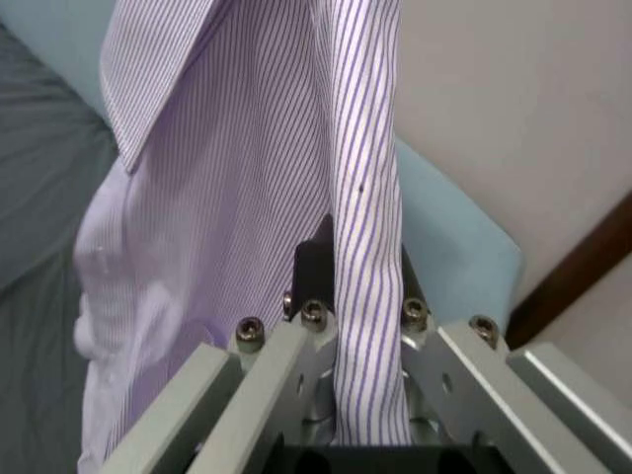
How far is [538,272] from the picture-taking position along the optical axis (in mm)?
618

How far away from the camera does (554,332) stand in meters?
0.62

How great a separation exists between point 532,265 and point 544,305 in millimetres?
62

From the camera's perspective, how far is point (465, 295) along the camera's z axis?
550 mm

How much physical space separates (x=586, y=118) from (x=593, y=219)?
134 millimetres

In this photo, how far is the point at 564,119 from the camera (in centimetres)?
51.1

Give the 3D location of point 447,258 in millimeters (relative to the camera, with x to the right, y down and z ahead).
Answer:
(240, 26, 570)

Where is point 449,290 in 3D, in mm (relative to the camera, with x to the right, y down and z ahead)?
(239, 68, 559)

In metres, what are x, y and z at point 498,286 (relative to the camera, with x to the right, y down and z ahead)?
(0.319, 0.062, 0.548)

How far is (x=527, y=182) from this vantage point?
0.57 m

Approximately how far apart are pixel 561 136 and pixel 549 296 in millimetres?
217

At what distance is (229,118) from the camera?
16.6 centimetres

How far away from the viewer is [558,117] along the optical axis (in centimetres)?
51.3

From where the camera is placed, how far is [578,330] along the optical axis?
609 millimetres

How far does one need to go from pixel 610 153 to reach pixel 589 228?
0.10 metres

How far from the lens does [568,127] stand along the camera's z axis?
513mm

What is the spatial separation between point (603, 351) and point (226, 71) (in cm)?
78.2

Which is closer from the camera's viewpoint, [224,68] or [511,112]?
[224,68]

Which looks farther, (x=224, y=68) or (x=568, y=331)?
(x=568, y=331)

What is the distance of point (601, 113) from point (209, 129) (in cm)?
59.8
